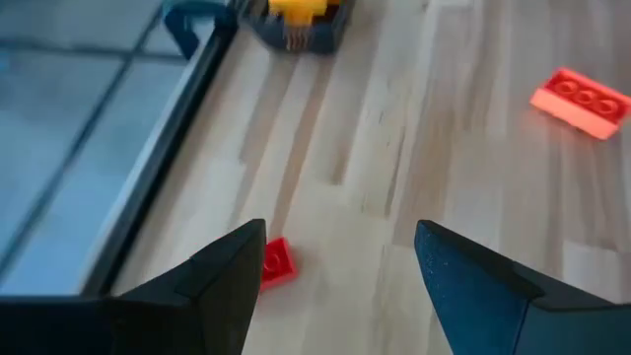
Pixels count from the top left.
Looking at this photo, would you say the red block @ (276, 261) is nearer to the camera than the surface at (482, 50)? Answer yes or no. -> yes
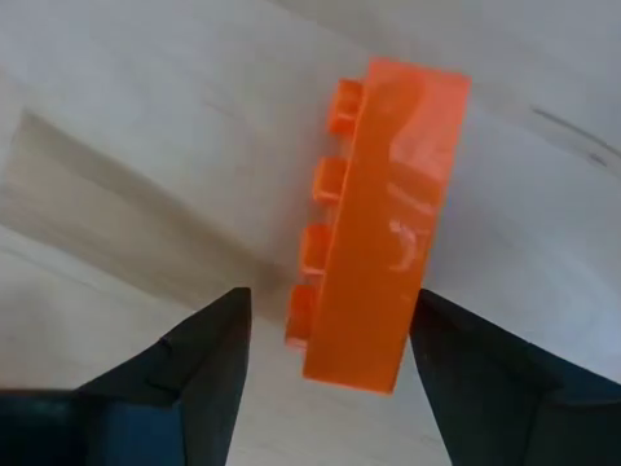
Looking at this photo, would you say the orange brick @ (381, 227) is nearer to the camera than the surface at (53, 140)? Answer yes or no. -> yes
